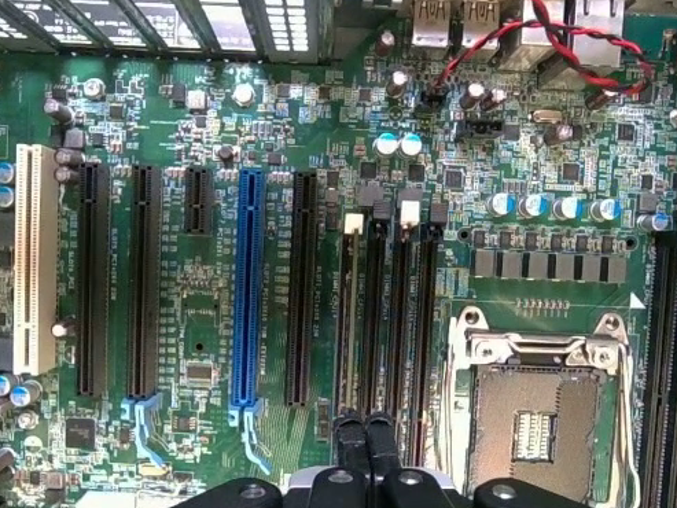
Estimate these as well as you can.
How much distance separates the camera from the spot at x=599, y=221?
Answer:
21.7 cm
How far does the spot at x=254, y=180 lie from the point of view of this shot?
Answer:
20.5 cm
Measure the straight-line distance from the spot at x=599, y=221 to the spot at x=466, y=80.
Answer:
7.7 cm
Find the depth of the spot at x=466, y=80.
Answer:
21.5 cm
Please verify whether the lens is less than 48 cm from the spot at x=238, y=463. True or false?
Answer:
True
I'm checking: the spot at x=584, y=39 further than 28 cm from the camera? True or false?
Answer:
False
